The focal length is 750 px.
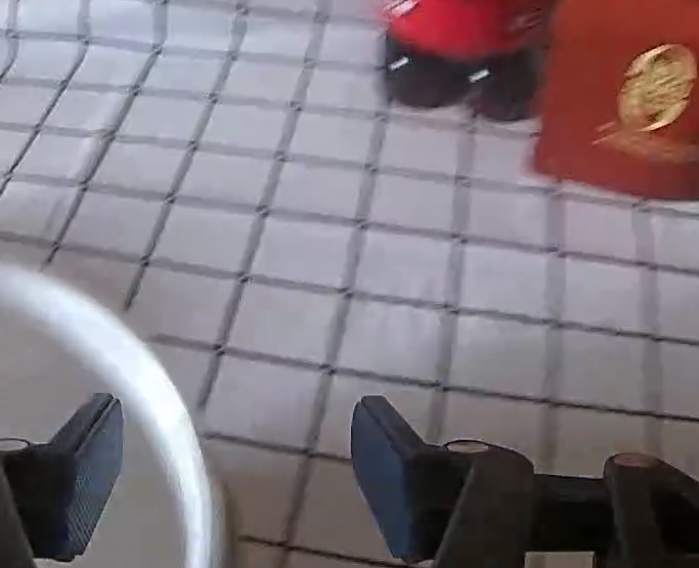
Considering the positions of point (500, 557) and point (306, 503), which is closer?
point (500, 557)

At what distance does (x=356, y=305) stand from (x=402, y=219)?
5.5 cm

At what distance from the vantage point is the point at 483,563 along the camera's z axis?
0.235 feet

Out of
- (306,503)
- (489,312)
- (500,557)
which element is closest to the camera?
(500,557)

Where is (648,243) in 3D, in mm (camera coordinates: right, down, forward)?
(149, -18, 361)

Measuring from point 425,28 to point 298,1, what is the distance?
4.29 inches

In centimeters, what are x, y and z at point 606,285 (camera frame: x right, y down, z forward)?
(12.1, 0.2, 34.7)

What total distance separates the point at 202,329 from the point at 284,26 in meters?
0.21

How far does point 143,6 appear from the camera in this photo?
42.0 centimetres

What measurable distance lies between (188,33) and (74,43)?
74mm

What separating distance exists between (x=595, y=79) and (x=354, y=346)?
0.526ft

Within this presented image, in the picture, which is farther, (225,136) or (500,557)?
(225,136)

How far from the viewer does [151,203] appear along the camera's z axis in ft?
1.22

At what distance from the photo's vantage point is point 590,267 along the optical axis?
0.35 meters

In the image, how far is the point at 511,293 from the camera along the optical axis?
0.34 meters

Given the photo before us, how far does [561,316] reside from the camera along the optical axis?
1.105 ft

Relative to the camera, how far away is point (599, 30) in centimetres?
30.8

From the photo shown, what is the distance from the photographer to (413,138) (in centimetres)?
40.0

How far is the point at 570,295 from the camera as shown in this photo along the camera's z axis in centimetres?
34.3

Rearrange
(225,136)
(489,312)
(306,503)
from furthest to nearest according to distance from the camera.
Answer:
(225,136)
(489,312)
(306,503)

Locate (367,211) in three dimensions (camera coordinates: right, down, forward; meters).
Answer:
(0.009, -0.035, 0.371)

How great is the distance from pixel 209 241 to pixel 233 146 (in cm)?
6.4

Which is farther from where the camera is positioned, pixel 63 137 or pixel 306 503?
pixel 63 137
